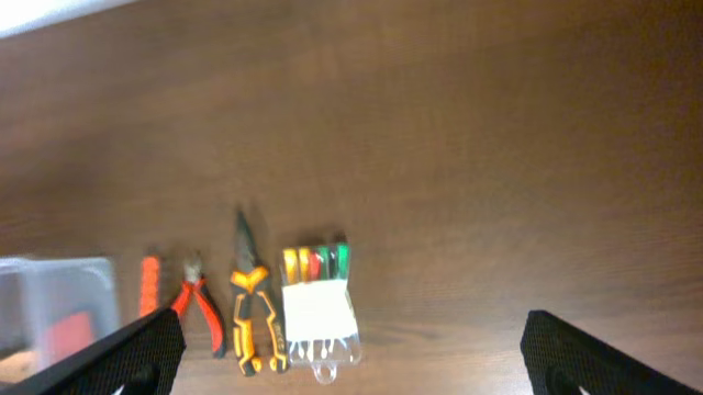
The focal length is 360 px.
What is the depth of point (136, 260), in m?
0.394
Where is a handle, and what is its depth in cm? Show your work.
Location: (213, 317)
Opposite edges: (200, 279), (223, 356)
Size in pixels = sqrt((223 - 200)^2 + (356 - 279)^2) = 80 px
True size ≈ 8.4 cm
Depth = focal length * true size / size in pixels = 360 * 8.4 / 80 = 37.8 cm
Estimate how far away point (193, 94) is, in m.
0.394
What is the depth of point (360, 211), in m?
0.355
